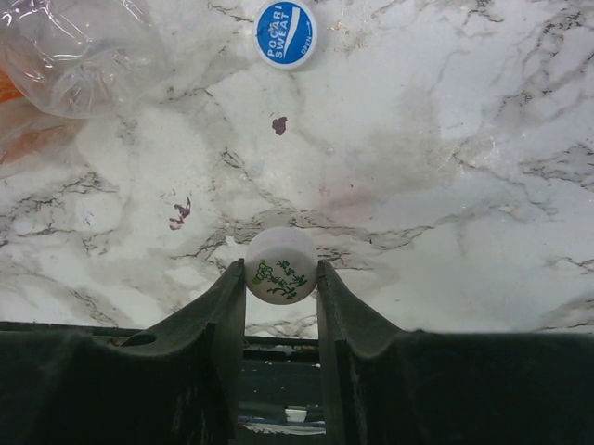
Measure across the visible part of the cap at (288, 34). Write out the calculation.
Actual size ≈ 2.8 cm
Edge pixels: (253, 34), (316, 34)
Apparent size = 316 − 253 = 63 px
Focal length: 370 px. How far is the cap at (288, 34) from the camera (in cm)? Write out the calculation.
Distance = focal length × actual size ÷ apparent size = 370 × 2.8 ÷ 63 = 16.4 cm
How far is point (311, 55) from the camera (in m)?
0.173
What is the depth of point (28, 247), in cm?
25.1
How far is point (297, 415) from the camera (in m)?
0.277
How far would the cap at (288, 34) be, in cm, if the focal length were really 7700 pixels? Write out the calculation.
Distance = focal length × actual size ÷ apparent size = 7700 × 2.8 ÷ 63 = 342.2 cm
